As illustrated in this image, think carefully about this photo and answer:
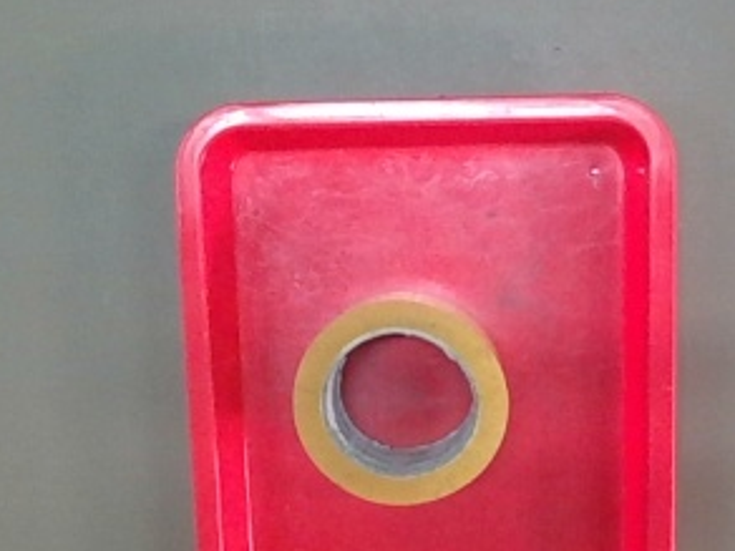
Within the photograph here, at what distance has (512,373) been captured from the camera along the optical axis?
554 mm

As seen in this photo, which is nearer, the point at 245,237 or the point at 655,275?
the point at 655,275

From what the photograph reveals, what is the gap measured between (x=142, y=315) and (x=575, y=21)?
29.6 cm

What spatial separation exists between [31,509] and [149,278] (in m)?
0.158

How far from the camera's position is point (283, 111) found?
0.534 metres

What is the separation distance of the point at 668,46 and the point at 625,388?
0.633 ft

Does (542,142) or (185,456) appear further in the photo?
(185,456)

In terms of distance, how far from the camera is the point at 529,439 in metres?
0.556

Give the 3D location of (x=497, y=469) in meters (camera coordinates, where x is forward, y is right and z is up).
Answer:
(0.560, 0.076, -0.113)

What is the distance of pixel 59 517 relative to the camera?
1.941ft

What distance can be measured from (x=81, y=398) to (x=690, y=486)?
35.9cm

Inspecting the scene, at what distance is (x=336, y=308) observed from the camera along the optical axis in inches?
22.13

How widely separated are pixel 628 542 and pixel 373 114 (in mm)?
284

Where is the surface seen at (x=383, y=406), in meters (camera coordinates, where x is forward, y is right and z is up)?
(0.564, 0.010, -0.076)

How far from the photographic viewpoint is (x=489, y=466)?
0.560 meters

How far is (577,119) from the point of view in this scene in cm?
51.8

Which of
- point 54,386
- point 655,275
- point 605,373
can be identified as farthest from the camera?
point 54,386

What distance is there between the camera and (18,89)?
0.571 meters

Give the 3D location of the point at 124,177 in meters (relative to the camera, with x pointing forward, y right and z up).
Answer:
(0.569, -0.136, 0.055)

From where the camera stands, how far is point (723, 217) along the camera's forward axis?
0.532 meters

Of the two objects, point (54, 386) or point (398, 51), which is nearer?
point (398, 51)

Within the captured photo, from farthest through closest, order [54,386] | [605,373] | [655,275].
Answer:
[54,386], [605,373], [655,275]

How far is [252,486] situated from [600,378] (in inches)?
8.35
